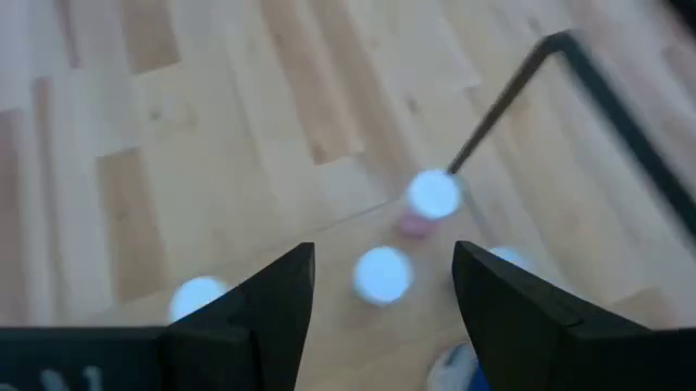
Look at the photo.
The white cap at column 383, row 269 lies roughly 0.063 metres from the fingertips.
